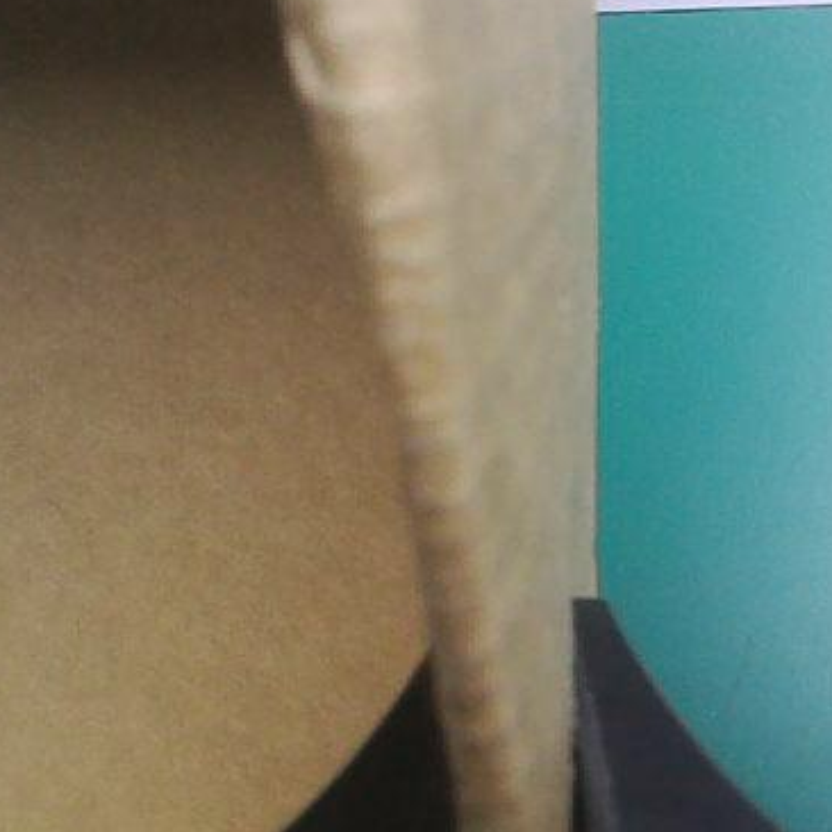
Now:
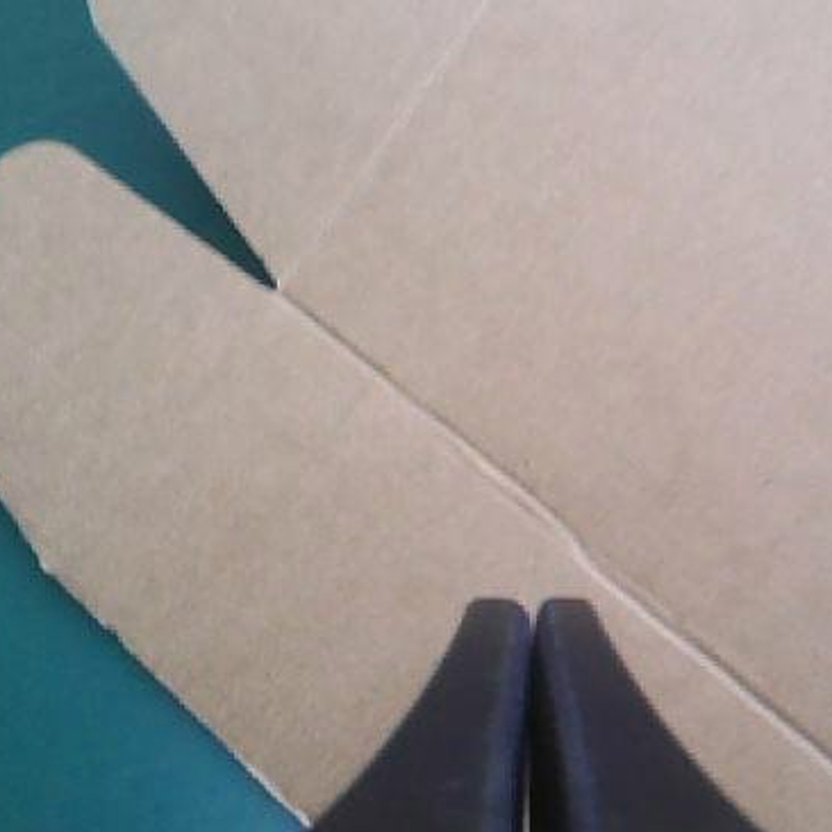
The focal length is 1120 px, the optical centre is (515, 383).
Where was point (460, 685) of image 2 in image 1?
on the gripper
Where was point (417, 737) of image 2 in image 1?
on the gripper
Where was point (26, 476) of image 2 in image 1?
out of view
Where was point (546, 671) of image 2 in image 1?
on the gripper
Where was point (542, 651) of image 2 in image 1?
on the gripper
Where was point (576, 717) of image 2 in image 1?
on the gripper
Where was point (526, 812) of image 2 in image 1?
on the gripper
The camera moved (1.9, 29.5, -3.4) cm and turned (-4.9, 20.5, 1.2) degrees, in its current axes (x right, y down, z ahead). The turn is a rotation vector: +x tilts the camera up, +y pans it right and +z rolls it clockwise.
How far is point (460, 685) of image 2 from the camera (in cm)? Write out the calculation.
In image 1: it moves with the camera, so can't triangulate
Depth by eye ~ 9.7 cm
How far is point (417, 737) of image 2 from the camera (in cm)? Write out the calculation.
In image 1: it moves with the camera, so can't triangulate
Depth by eye ~ 8.9 cm
